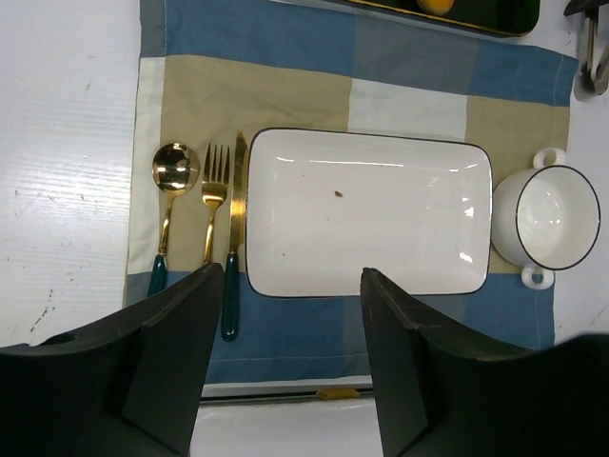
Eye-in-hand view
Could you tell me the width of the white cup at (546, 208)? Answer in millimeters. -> 116 mm
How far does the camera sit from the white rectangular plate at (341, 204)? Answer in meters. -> 0.370 m
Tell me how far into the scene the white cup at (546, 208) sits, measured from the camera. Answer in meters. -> 0.417 m
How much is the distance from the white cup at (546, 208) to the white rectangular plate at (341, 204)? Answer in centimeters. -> 24.1 cm
